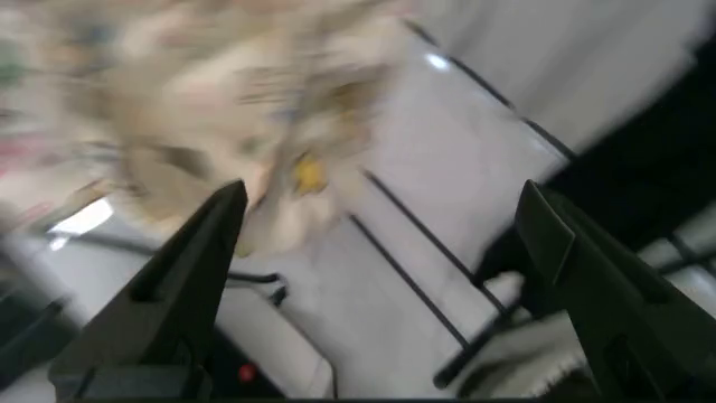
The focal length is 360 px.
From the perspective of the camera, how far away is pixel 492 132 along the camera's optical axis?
1395 millimetres

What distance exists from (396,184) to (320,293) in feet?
1.472

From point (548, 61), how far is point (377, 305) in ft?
3.299

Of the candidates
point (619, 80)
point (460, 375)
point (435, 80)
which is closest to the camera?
point (460, 375)

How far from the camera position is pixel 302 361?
0.717 metres

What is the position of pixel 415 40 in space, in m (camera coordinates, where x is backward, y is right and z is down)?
(-1.552, 0.258, -0.692)

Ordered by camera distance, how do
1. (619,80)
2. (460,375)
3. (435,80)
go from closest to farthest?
(460,375)
(619,80)
(435,80)

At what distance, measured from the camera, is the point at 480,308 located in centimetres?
107.6

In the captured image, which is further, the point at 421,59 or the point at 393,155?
the point at 421,59

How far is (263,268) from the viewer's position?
1.035 metres

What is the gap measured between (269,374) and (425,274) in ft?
1.860

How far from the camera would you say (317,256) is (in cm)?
107.3

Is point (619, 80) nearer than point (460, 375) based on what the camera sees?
No

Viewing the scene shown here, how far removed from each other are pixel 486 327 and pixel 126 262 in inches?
40.53

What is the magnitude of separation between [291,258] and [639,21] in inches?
48.02

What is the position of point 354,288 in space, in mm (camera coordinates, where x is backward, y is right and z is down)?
(-1050, -4, 251)

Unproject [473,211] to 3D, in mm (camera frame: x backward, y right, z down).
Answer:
(-1230, 402, 32)

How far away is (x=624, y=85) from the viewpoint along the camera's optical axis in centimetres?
114.9

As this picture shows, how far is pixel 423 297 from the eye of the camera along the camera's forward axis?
1.070 m

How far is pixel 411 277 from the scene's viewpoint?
1.093 m

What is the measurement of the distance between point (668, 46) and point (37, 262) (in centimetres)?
183.8

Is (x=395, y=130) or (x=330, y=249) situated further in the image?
(x=395, y=130)

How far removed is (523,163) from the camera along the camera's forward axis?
1349mm
